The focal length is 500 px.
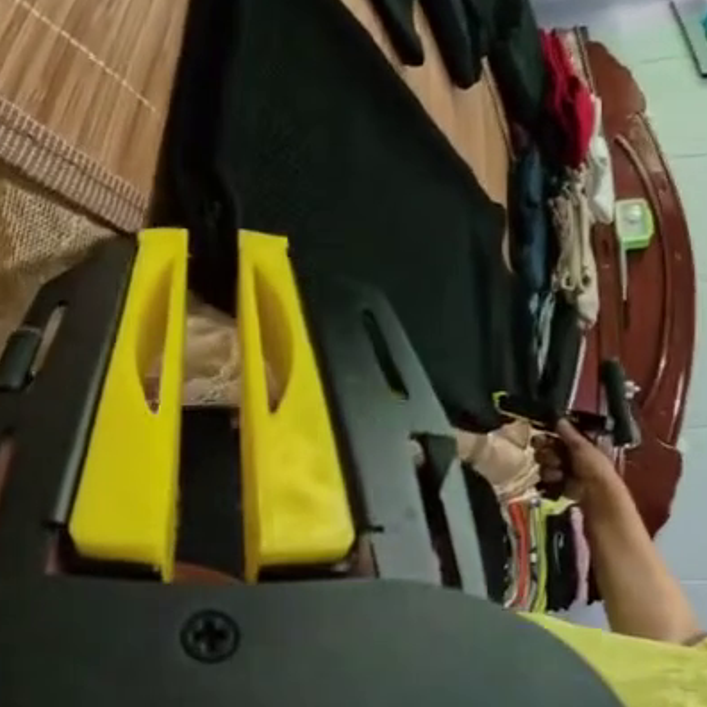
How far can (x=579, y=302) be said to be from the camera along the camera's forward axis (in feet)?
6.115

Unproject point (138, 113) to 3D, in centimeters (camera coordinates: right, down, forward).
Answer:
(-10.8, -12.3, 22.3)

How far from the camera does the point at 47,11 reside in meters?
0.164

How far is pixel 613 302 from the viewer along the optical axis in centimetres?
228.2

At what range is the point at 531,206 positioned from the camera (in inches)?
59.40

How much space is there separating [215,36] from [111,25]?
88 mm

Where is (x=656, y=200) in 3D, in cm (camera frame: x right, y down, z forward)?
(168.1, -71.0, 247.5)

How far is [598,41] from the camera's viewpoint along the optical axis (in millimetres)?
2928

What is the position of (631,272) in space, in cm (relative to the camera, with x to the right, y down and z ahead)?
(140.7, -33.2, 238.7)

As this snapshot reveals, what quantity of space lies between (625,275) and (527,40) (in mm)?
1272

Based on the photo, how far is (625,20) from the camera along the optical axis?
2.886 metres

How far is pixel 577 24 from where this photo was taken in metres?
3.011

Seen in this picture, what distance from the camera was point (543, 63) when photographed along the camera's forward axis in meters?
1.657

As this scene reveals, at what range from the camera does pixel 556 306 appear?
6.096 feet
